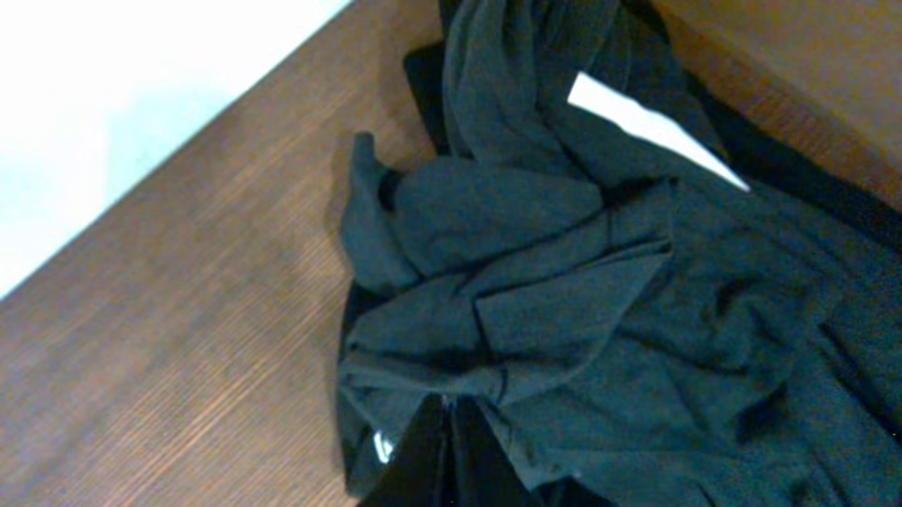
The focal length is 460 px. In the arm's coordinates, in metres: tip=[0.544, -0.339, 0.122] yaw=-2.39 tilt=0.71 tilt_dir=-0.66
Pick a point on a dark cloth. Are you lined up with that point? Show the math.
Dark cloth: pixel (656, 310)
Spot straight below the gripper: (483, 397)
Error right in the picture ≈ 0.073 m
Error up in the picture ≈ 0.037 m
Picture right, in the arm's axes = (cos(yaw), sin(yaw)) = (cos(-2.39), sin(-2.39)) = (-0.731, -0.683)
Picture up, in the arm's axes = (-sin(yaw), cos(yaw)) = (0.683, -0.731)
Move = error right × picture right + error up × picture up = 0.073 × (-0.731, -0.683) + 0.037 × (0.683, -0.731) = (-0.028, -0.077) m
Goal = tip + move = (0.544, -0.339) + (-0.028, -0.077) = (0.516, -0.416) m
Distance to move = √((-0.028)² + (-0.077)²) = 0.082 m
Lined up (within 0.02 m)? 0.082 ≥ 0.02, so no
